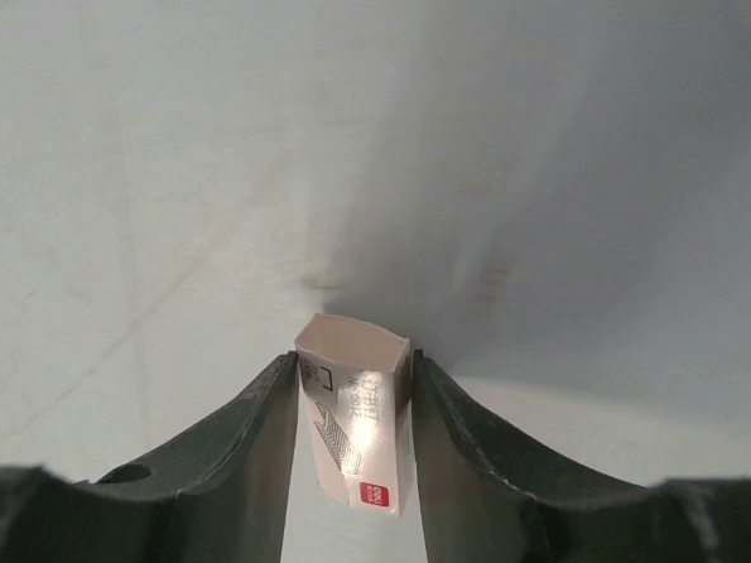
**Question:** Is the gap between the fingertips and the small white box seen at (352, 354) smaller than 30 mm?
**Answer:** Yes.

